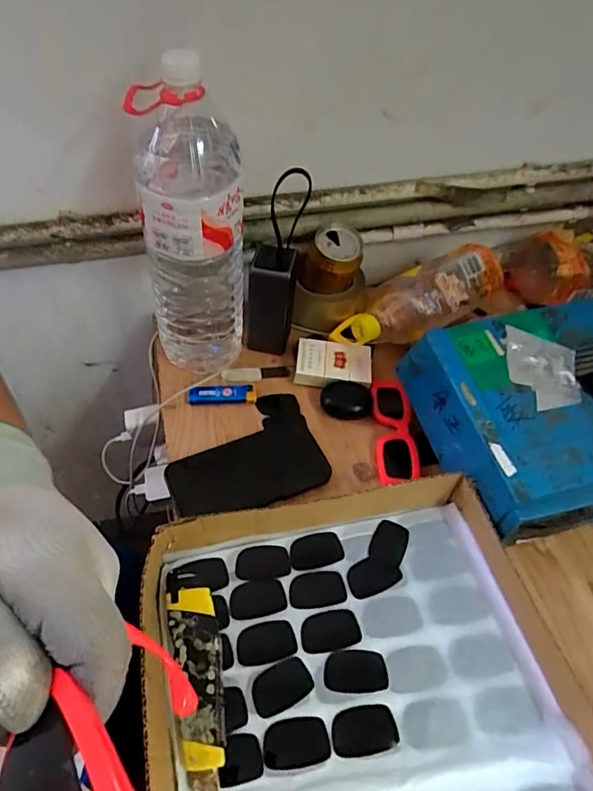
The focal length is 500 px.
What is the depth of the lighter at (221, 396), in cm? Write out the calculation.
Edge pixels: (186, 395), (256, 394)
Physical span ≈ 8.3 cm
Span in the image = √((256 - 186)² + (395 - 394)²) = 70 px
Depth = focal length · physical span / span in the image = 500 · 8.3 / 70 = 59.3 cm
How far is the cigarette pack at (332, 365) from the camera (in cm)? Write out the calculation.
Edge pixels: (296, 360), (372, 370)
Physical span ≈ 9.3 cm
Span in the image = √((372 - 296)² + (370 - 360)²) = 77 px
Depth = focal length · physical span / span in the image = 500 · 9.3 / 77 = 60.4 cm
